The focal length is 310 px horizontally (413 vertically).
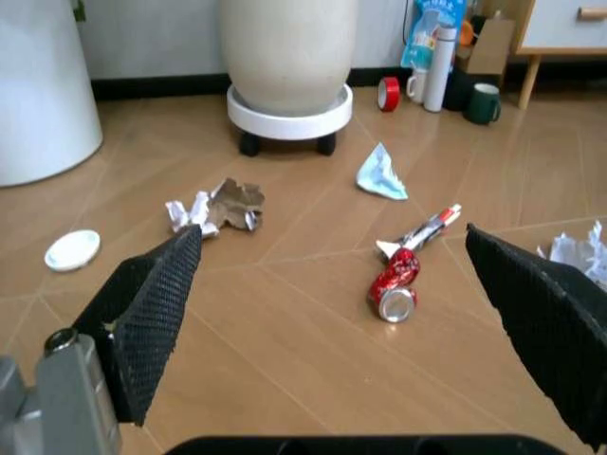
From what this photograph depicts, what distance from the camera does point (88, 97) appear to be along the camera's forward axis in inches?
35.27

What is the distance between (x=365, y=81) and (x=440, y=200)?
73.2cm

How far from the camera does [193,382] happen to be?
0.458 m

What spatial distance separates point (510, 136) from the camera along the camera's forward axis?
3.453 feet

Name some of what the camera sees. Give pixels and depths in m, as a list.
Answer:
- light-blue scrap (381, 175): 0.790 m
- small white disc (72, 248): 0.626 m
- crushed red can (395, 282): 0.539 m
- red-white wrapper (429, 228): 0.640 m

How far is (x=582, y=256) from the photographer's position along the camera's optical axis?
577 millimetres

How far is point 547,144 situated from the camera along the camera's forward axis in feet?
3.355

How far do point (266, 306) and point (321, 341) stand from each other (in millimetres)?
111

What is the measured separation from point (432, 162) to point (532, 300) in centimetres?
90.9

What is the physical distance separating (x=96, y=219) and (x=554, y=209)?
1.129m

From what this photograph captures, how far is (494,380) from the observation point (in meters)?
0.472

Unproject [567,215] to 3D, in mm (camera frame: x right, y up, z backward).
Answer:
(673, 29, -761)

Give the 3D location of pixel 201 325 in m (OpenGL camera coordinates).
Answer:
(-0.167, -0.121, -0.524)

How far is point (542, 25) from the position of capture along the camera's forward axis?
1.073 m

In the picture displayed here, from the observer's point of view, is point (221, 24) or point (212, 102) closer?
point (221, 24)

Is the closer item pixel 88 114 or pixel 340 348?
pixel 340 348

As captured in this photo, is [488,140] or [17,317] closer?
[17,317]

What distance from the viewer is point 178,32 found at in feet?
3.817
